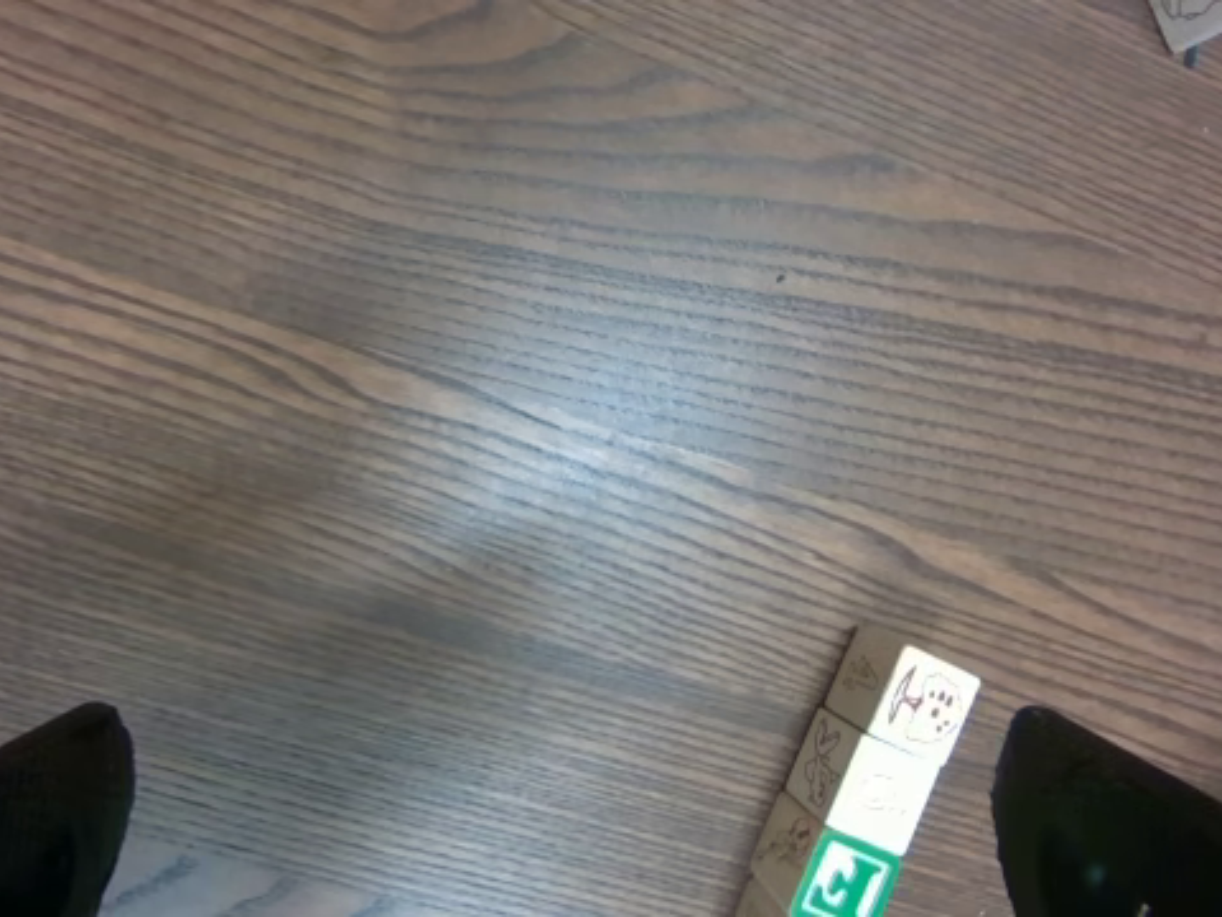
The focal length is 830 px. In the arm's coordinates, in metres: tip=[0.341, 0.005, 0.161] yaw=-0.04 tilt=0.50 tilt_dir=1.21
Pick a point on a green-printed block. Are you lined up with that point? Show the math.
Green-printed block: at (849, 880)
Going straight down, the gripper lands at: (453, 576)
Offset right in the picture ≈ 0.120 m
Offset up in the picture ≈ -0.091 m
Picture right, in the arm's axes = (cos(yaw), sin(yaw)) = (cos(-0.04), sin(-0.04)) = (0.999, -0.040)
Picture up, in the arm's axes = (-sin(yaw), cos(yaw)) = (0.040, 0.999)
Move = offset right × picture right + offset up × picture up = 0.120 × (0.999, -0.040) + (-0.091) × (0.040, 0.999) = (0.116, -0.096) m
Target = tip + move = (0.341, 0.005) + (0.116, -0.096) = (0.457, -0.091) m
Distance to move = √(0.116² + (-0.096)²) = 0.151 m
Lined up (within 0.02 m)? 0.151 ≥ 0.02, so no
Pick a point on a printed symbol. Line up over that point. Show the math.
Printed symbol: at (935, 704)
Going straight down, the gripper lands at: (453, 576)
Offset right in the picture ≈ 0.148 m
Offset up in the picture ≈ -0.038 m
Picture right, in the arm's axes = (cos(yaw), sin(yaw)) = (cos(-0.04), sin(-0.04)) = (0.999, -0.040)
Picture up, in the arm's axes = (-sin(yaw), cos(yaw)) = (0.040, 0.999)
Move = offset right × picture right + offset up × picture up = 0.148 × (0.999, -0.040) + (-0.038) × (0.040, 0.999) = (0.146, -0.044) m
Target = tip + move = (0.341, 0.005) + (0.146, -0.044) = (0.487, -0.039) m
Distance to move = √(0.146² + (-0.044)²) = 0.152 m
Lined up before the move (within 0.02 m)? 0.152 ≥ 0.02, so no
